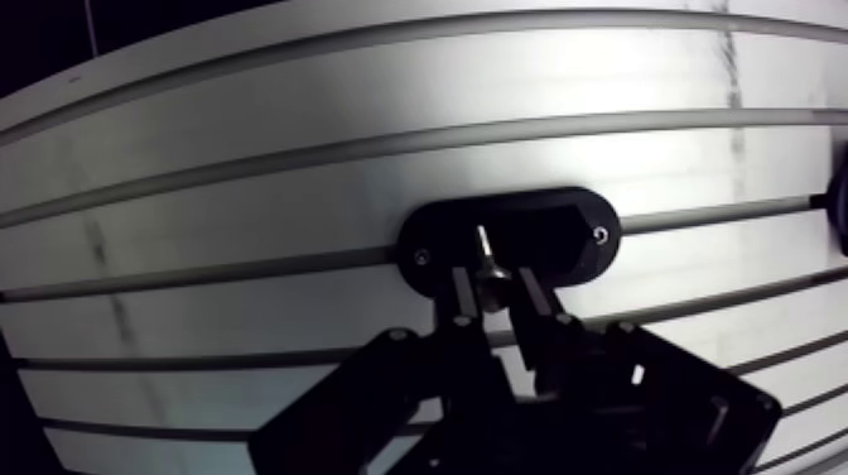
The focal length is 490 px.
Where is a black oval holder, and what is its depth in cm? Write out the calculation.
Pixel: (557, 228)
Opposite edges: (395, 254), (623, 231)
Size in the image = √((623 - 395)² + (254 - 231)²) = 229 px
Actual size ≈ 10.5 cm
Distance = focal length · actual size / size in the image = 490 · 10.5 / 229 = 22.5 cm
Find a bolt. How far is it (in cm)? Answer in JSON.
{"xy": [483, 253], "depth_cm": 18.9}
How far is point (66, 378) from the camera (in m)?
0.255
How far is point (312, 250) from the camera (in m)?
0.224
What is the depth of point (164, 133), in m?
0.212
